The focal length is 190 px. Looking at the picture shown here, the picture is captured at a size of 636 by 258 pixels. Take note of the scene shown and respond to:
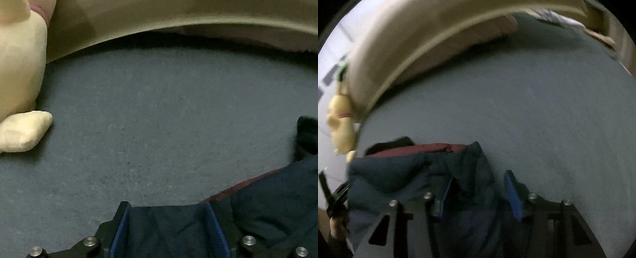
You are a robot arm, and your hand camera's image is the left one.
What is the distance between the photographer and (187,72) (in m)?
0.266

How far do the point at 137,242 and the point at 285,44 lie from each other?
462mm

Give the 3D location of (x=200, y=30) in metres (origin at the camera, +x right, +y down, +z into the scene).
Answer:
(0.081, -0.205, 0.339)

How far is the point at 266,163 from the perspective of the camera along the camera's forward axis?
0.517 ft

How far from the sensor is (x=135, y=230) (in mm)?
104

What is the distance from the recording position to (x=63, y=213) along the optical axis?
5.14 inches

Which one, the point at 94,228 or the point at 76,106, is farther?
the point at 76,106

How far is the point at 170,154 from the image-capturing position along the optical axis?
0.167 metres

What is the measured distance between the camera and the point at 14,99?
0.561ft

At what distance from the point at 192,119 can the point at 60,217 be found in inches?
6.35

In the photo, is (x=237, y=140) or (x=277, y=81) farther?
(x=277, y=81)

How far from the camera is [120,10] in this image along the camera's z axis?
11.03 inches

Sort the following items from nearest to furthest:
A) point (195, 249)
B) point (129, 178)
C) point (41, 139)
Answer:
point (195, 249)
point (129, 178)
point (41, 139)

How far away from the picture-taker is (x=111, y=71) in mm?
281

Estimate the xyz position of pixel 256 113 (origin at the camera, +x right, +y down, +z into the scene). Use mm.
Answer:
(117, -21, 203)

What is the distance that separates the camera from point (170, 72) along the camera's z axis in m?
0.267

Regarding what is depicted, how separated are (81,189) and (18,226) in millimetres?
81

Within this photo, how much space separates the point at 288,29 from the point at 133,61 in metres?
0.337

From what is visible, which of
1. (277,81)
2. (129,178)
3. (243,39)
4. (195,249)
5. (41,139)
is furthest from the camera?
(243,39)

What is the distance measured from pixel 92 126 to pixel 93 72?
0.132m

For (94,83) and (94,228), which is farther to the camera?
(94,83)

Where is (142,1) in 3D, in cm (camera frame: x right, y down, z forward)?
(-3.0, -22.7, 27.0)

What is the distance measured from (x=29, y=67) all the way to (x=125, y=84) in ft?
0.436
